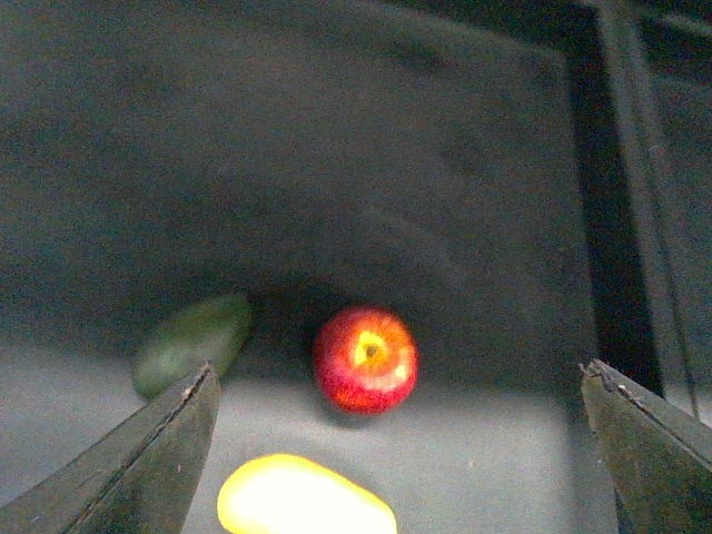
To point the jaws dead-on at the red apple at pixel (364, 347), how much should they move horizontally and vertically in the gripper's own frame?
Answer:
0.3 centimeters to the left, then 14.3 centimeters down.
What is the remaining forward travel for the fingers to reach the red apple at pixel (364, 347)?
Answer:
Roughly 18.0 centimeters.
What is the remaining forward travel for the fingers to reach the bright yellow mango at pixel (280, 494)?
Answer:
Roughly 10.4 centimeters.
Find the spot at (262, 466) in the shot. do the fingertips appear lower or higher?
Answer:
Higher.
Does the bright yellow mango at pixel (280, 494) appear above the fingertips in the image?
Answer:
No.
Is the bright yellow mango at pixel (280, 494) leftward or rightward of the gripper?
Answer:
Left.
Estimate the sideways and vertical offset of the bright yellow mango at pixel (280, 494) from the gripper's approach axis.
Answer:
5.9 centimeters to the left, then 20.6 centimeters down.
